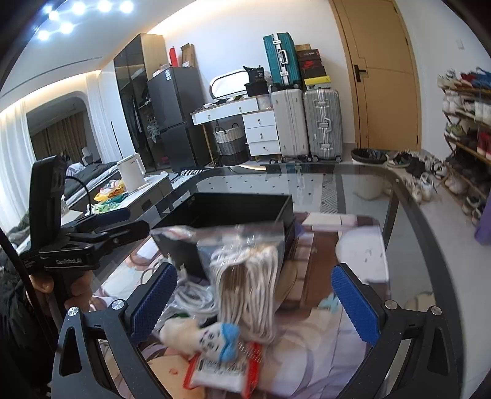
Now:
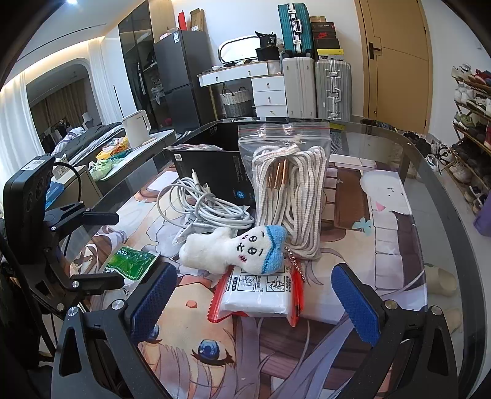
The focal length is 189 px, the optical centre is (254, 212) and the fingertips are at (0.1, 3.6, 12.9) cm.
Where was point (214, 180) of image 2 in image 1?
[189, 262]
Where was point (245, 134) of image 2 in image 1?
[203, 237]
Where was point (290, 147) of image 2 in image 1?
[243, 252]
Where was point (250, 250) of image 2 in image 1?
[209, 344]
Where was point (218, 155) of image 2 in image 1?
[187, 244]
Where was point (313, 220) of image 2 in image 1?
[267, 316]
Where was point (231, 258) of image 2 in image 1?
[196, 347]
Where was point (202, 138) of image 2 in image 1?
[181, 211]
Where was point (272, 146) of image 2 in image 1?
[227, 251]
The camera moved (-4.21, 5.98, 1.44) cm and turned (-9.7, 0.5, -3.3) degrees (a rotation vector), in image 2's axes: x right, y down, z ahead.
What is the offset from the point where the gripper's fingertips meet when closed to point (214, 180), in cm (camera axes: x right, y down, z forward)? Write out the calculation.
Match in image 1: (189, 262)
Lens distortion: too large to triangulate
Estimated depth: about 22.5 cm
Right of the camera: about -4.9 cm
Down from the camera: about -4.0 cm
From the fingertips = (right, down, depth) - fingertips = (-4.9, -4.0, 22.5) - (0.1, 3.6, 12.9) = (-5.0, -7.6, 9.6) cm
Between the fingers? no
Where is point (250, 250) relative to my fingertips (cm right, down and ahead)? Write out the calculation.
Match in image 1: (209, 344)
Lens distortion: too large to triangulate
Estimated depth: about 13.0 cm
Right of the camera = (x - centre x) * depth / focal length = (250 - 254) * 13.0 / 189 = -0.3 cm
Down from the camera = (y - centre y) * depth / focal length = (250 - 212) * 13.0 / 189 = 2.6 cm
From the fingertips = (right, down, depth) - fingertips = (-0.3, 2.6, 13.0) - (0.1, 3.6, 12.9) = (-0.4, -1.0, 0.1) cm
Between the fingers? yes
